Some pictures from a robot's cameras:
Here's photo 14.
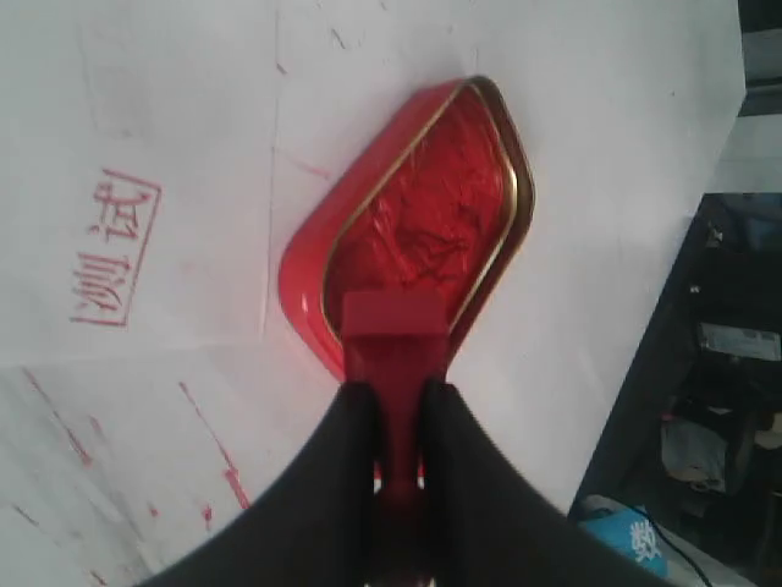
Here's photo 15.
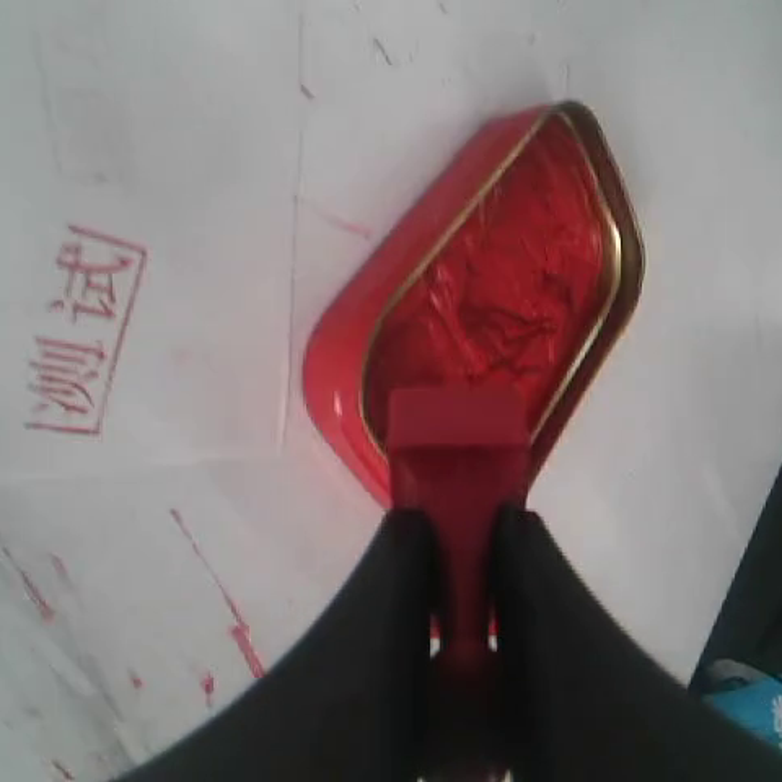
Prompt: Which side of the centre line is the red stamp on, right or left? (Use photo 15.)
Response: Left.

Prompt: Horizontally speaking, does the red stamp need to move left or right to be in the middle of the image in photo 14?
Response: Right.

